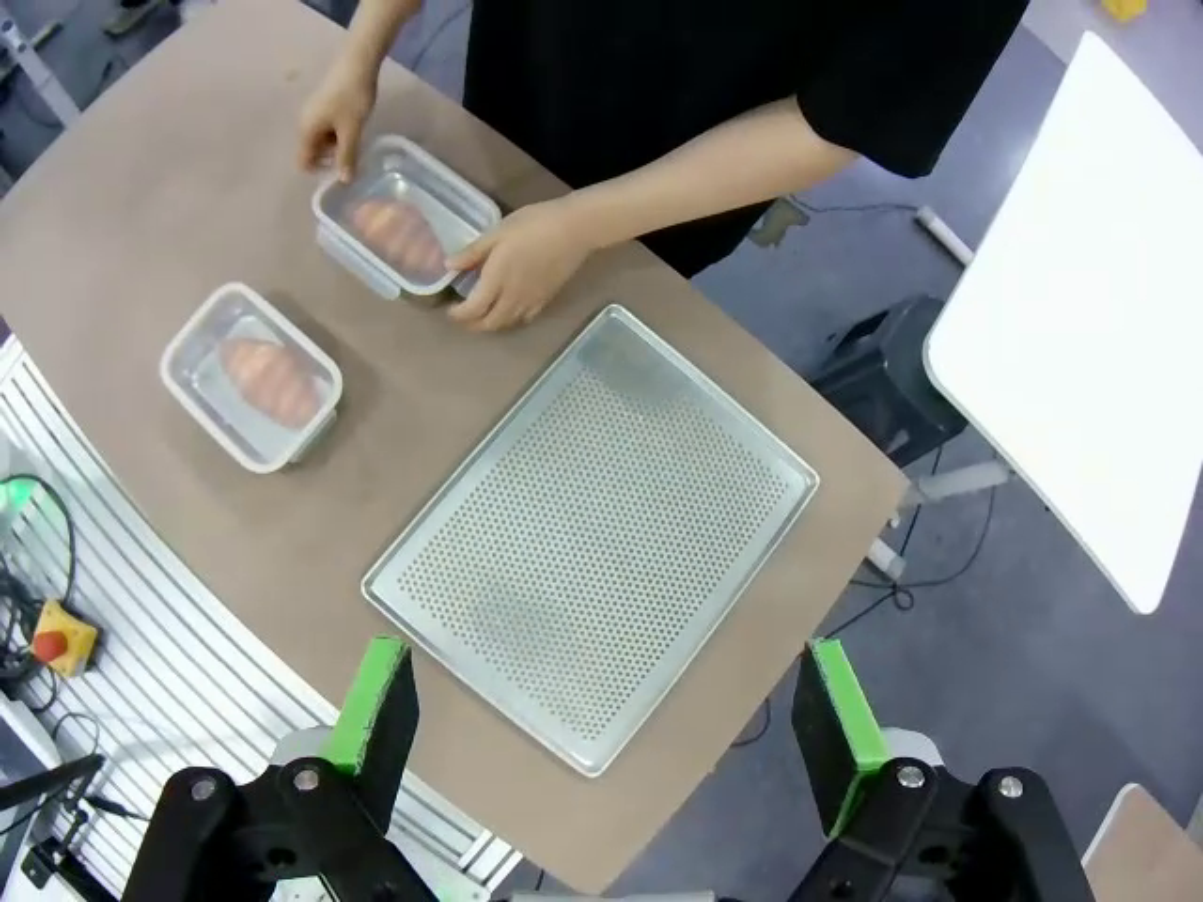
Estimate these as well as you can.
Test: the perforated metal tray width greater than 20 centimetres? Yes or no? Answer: yes
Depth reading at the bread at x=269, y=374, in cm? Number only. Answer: 62.3
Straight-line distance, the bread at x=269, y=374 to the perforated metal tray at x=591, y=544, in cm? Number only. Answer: 37.1
